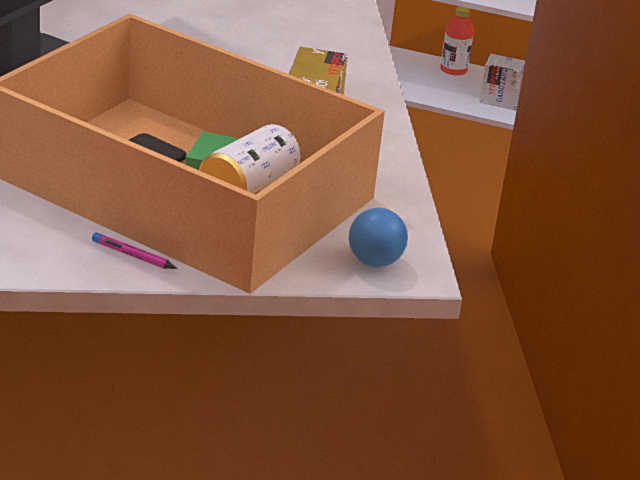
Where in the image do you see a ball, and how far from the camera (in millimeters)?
(378,237), 1672 millimeters

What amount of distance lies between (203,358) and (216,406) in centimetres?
12.8

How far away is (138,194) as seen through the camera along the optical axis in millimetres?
1679

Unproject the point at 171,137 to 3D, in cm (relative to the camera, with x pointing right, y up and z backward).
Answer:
(-18.7, 12.9, -191.1)

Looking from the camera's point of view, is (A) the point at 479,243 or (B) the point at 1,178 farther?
(A) the point at 479,243

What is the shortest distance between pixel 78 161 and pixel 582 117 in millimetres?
943

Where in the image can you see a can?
(255, 159)

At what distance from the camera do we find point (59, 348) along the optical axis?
8.439 ft

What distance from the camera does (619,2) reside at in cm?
219.1

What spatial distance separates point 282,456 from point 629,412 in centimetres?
57.6

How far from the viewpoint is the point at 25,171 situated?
5.801ft

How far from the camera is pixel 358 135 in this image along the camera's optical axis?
173.6 centimetres

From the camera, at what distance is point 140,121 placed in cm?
193.8

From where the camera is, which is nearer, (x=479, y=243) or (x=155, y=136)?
(x=155, y=136)

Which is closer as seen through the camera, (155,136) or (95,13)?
(155,136)

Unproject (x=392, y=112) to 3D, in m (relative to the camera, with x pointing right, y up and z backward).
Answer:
(0.097, 0.170, -2.025)

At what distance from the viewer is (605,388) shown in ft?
7.26

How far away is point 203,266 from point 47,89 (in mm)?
331

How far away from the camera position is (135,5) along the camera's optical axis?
87.82 inches
